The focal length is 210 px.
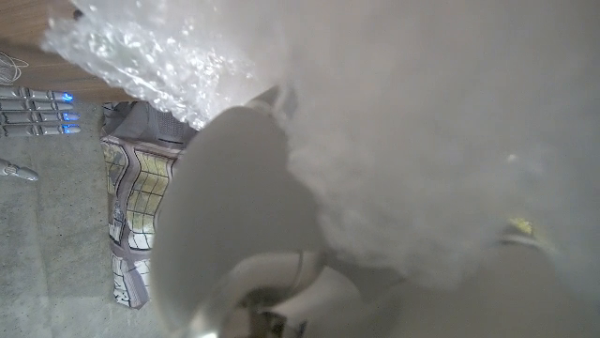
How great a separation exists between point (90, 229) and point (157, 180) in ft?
1.328

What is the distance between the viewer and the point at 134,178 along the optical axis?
85.8 cm

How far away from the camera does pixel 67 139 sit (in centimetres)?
82.6

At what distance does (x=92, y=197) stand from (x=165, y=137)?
435 mm

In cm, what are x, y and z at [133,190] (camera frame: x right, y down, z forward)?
(-65.1, 5.8, 84.0)

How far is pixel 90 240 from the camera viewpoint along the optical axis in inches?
35.95

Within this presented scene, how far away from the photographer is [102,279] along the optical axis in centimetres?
96.6

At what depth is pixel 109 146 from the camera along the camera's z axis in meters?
0.890

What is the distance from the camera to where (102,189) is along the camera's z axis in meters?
0.943

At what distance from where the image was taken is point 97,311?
3.124 ft

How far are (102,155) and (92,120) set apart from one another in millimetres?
139

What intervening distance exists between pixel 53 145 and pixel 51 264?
0.417 meters

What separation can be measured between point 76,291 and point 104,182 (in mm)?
425

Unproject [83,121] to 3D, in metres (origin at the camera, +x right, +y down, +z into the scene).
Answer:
(-0.881, -0.202, 0.869)

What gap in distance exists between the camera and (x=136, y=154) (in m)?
0.849

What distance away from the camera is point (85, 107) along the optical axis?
2.863 feet

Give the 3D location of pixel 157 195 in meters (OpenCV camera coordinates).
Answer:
(-0.534, 0.076, 0.806)

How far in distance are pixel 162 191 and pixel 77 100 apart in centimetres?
50.1
